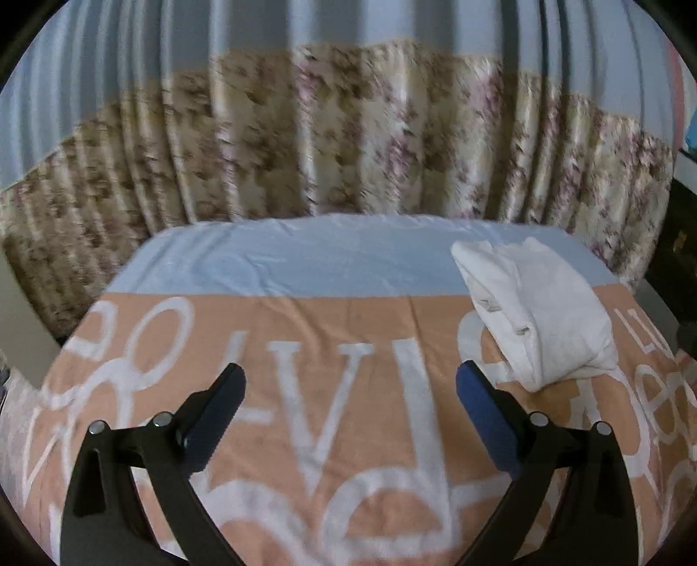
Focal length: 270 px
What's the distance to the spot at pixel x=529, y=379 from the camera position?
20.4 cm

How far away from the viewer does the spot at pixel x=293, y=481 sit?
16.6 cm

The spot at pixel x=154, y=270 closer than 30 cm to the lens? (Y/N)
N

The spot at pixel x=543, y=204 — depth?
61.6 cm

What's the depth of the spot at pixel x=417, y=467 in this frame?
17.3 cm

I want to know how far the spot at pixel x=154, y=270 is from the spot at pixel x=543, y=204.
97.4 cm

